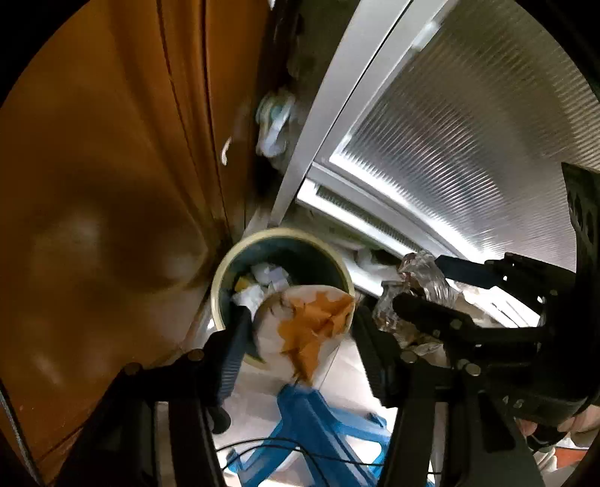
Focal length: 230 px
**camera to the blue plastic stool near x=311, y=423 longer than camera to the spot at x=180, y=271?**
Yep

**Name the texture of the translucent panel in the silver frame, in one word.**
Ribbed

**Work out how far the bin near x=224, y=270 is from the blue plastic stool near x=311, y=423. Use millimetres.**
The direct distance between the bin near x=224, y=270 and the blue plastic stool near x=311, y=423 works out to 370 mm.

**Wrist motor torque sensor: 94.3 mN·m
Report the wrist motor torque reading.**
94.3 mN·m

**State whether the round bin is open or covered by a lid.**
Open, with no lid

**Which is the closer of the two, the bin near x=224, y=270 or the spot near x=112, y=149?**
Between the bin near x=224, y=270 and the spot near x=112, y=149, the lens is nearest to the spot near x=112, y=149.

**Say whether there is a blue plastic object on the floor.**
Yes, there is a blue plastic object on the floor.

